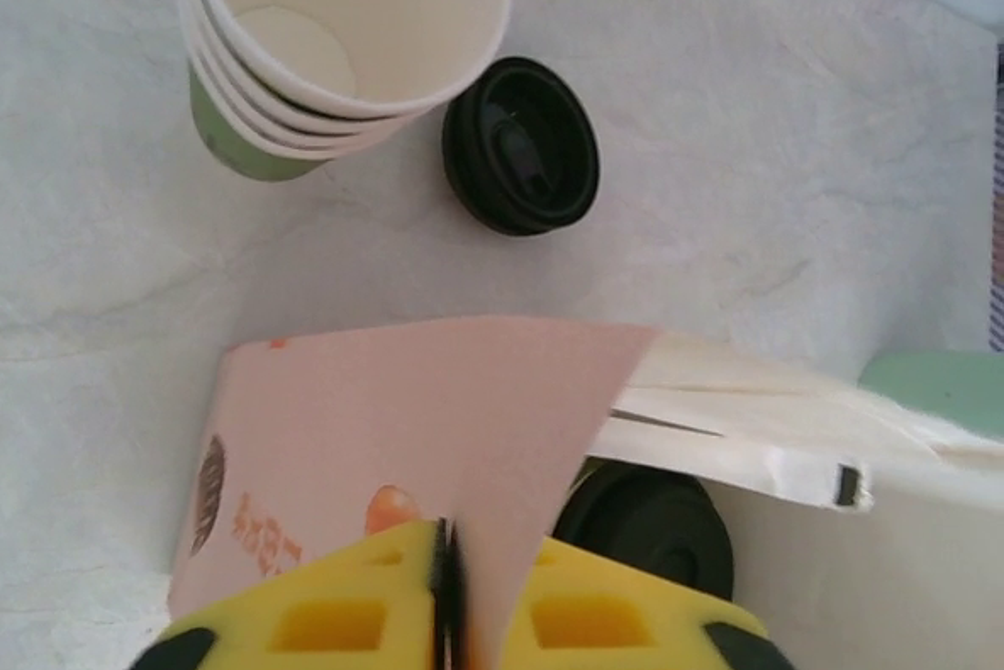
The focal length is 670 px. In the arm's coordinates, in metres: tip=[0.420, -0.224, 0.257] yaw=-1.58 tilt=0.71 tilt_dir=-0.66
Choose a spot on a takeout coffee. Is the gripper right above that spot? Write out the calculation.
Takeout coffee: pixel (645, 526)
Where the gripper would land: (220, 427)
Gap right in the picture: about 0.138 m
Gap up in the picture: about -0.035 m
Picture right, in the arm's axes = (cos(yaw), sin(yaw)) = (cos(-1.58), sin(-1.58)) = (-0.009, -1.000)
Picture up, in the arm's axes = (-sin(yaw), cos(yaw)) = (1.000, -0.009)
Move = gap right * picture right + gap up * picture up = 0.138 * (-0.009, -1.000) + (-0.035) * (1.000, -0.009) = (-0.036, -0.138) m
Goal = tip + move = (0.420, -0.224) + (-0.036, -0.138) = (0.384, -0.362) m
Distance to move = sqrt((-0.036)^2 + (-0.138)^2) = 0.143 m
Lined up (within 0.02 m)? 0.143 >= 0.02, so no
